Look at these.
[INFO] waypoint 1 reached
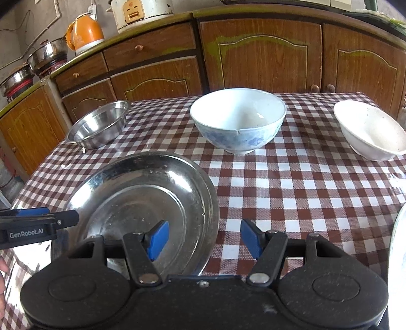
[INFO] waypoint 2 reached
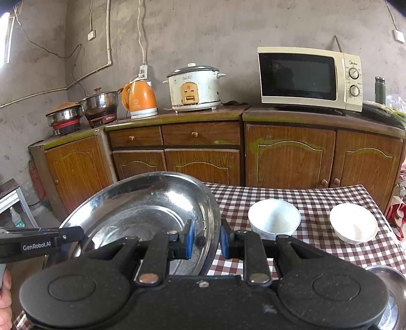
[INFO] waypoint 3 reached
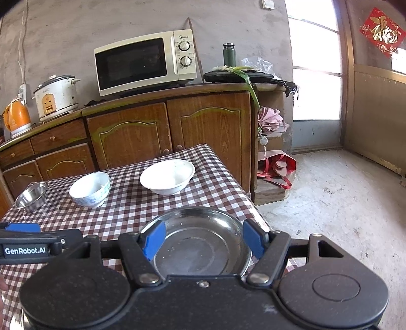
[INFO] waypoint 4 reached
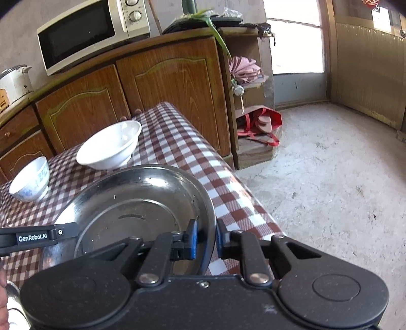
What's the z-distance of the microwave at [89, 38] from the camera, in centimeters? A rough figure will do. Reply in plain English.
The image puts the microwave at [89, 38] at a depth of 46 centimetres.

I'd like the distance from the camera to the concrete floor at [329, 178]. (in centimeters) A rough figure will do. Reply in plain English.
The z-distance from the camera to the concrete floor at [329, 178] is 80 centimetres.

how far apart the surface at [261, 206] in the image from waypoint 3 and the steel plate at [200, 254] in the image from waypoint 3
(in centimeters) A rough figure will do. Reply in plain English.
The distance separating the surface at [261, 206] in the image from waypoint 3 and the steel plate at [200, 254] in the image from waypoint 3 is roughly 85 centimetres.

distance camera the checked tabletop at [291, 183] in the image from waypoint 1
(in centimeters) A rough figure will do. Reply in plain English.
Measured from the camera, the checked tabletop at [291, 183] in the image from waypoint 1 is 21 centimetres away.

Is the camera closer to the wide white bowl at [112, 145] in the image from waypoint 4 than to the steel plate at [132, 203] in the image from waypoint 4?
No

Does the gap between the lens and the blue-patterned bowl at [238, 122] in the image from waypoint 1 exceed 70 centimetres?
No

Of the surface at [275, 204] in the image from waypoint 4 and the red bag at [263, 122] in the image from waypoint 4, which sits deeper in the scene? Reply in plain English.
Between the red bag at [263, 122] in the image from waypoint 4 and the surface at [275, 204] in the image from waypoint 4, the one that lies farther from the camera is the red bag at [263, 122] in the image from waypoint 4.

